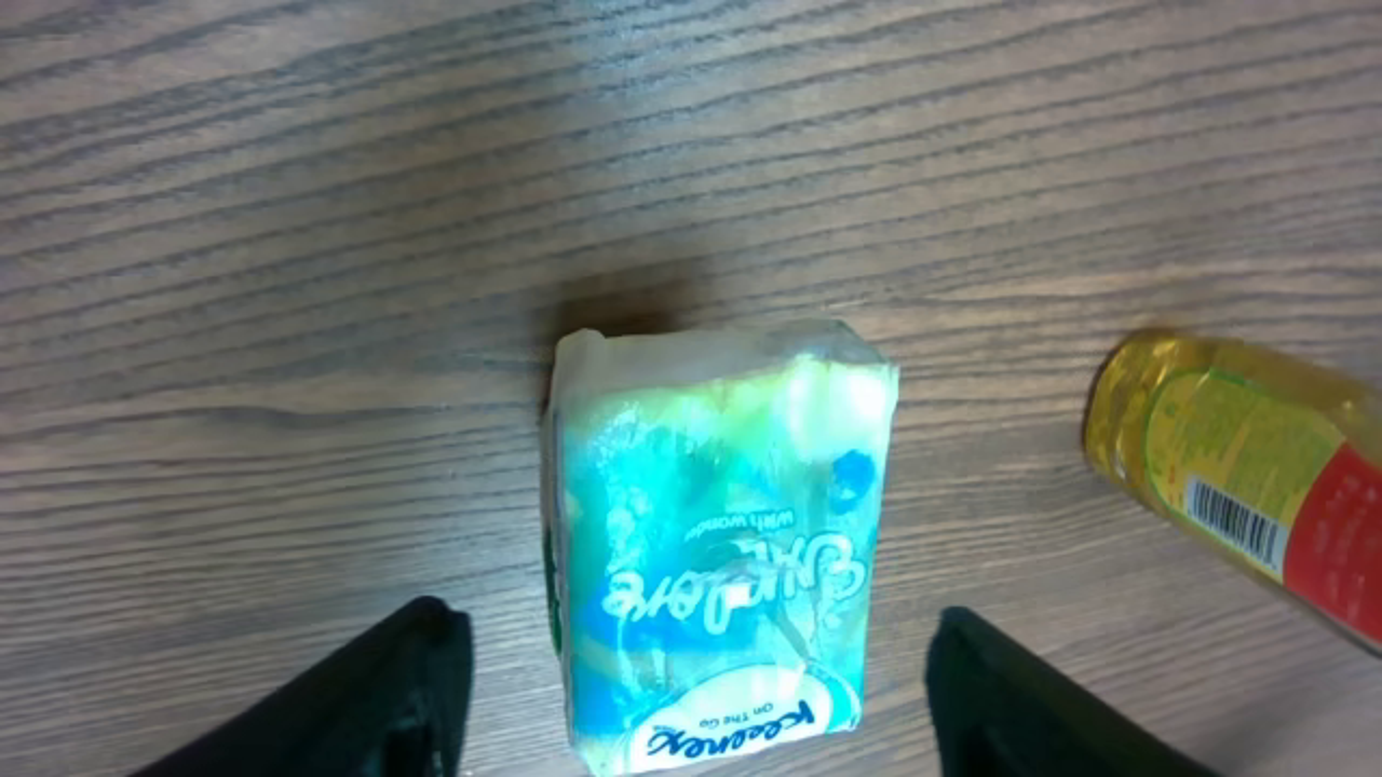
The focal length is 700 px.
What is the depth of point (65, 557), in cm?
19.7
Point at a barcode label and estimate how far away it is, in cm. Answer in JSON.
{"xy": [1221, 514], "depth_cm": 20.5}
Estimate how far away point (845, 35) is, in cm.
18.6
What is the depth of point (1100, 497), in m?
0.270
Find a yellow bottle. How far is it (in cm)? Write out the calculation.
Location: (1231, 430)
Edges: (1217, 546), (1329, 372)
Size in pixels = √((1329 - 1217)² + (546 - 372)²) = 207 px
Actual size ≈ 5.8 cm
Depth = focal length × actual size / size in pixels = 700 × 5.8 / 207 = 19.6 cm
